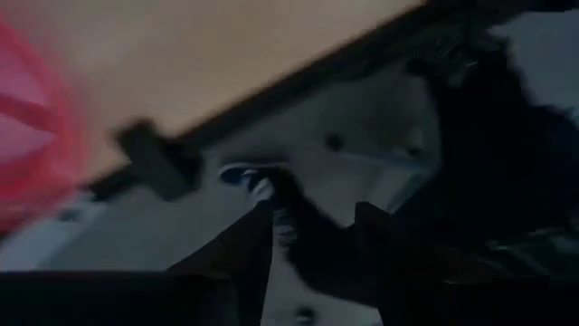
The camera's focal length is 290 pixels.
distance from camera to the pink plate at 27,136?
7.2 inches.

The pink plate at 27,136 relative to the end effector axis, up/down, as seen from the wrist camera?
Up: 0.4 inches.

Where's the pink plate at 27,136 relative to the claw, left or right?
Left.

